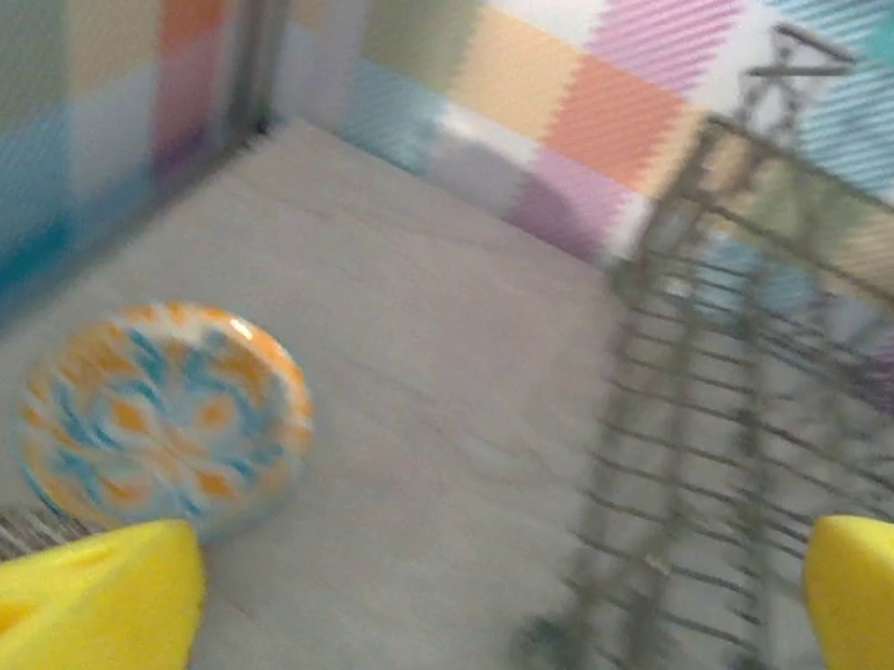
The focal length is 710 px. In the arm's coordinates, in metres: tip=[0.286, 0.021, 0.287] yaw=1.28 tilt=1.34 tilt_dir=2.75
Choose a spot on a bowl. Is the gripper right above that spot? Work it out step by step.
Bowl: pixel (170, 410)
Going straight down, the gripper lands: below the picture
Offset right in the picture ≈ -0.081 m
Offset up in the picture ≈ 0.184 m
Picture right, in the arm's axes = (cos(yaw), sin(yaw)) = (cos(1.28), sin(1.28)) = (0.287, 0.958)
Picture up, in the arm's axes = (-sin(yaw), cos(yaw)) = (-0.958, 0.287)
Move = offset right · picture right + offset up · picture up = -0.081 · (0.287, 0.958) + 0.184 · (-0.958, 0.287) = (-0.200, -0.025) m
New position = tip + move = (0.286, 0.021) + (-0.200, -0.025) = (0.086, -0.004) m
Length of the move = √((-0.200)² + (-0.025)²) = 0.202 m
Lined up (within 0.02 m)? 0.202 ≥ 0.02, so no
